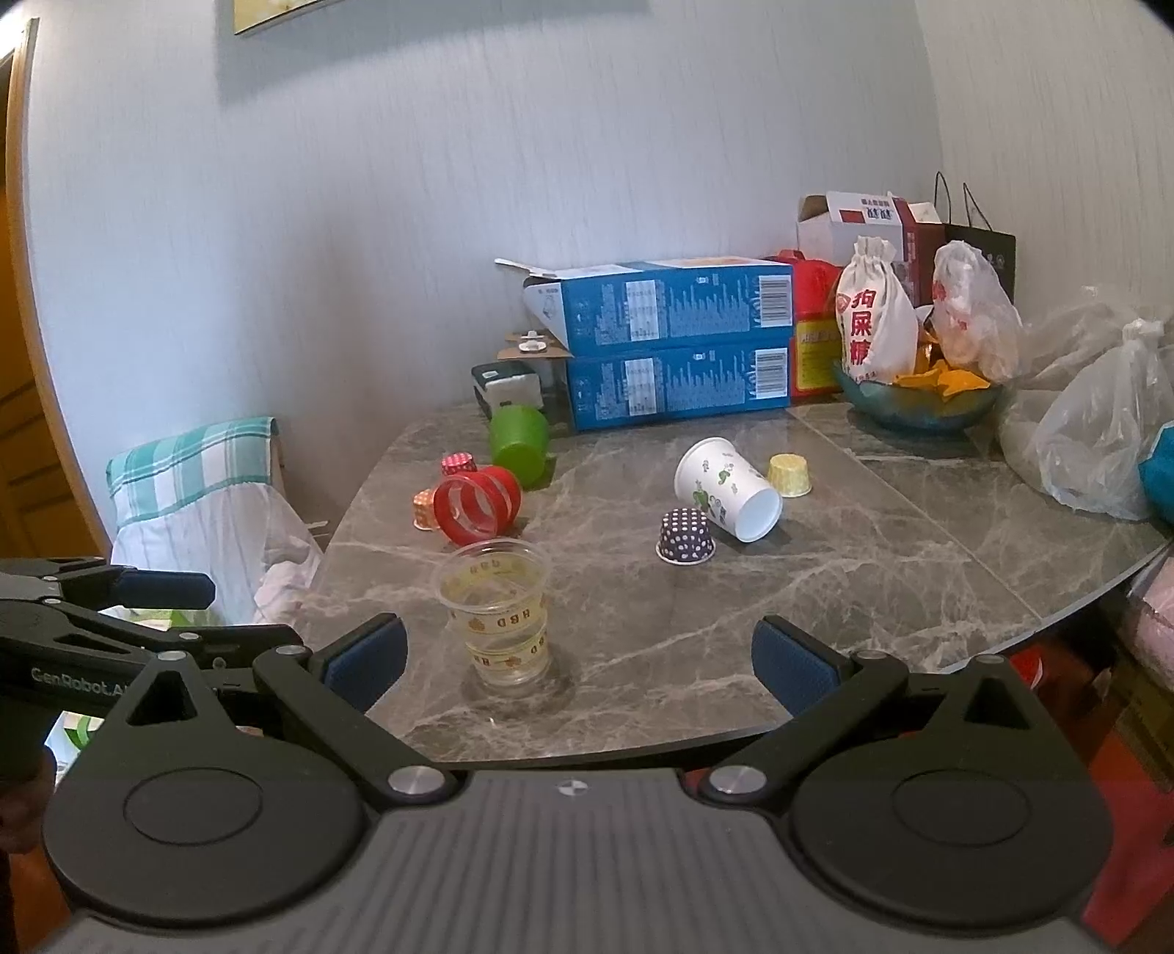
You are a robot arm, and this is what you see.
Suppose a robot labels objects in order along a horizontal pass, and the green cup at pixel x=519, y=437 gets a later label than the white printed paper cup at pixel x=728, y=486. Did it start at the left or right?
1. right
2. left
1
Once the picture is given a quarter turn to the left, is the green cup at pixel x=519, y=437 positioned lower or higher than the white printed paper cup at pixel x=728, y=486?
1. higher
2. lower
2
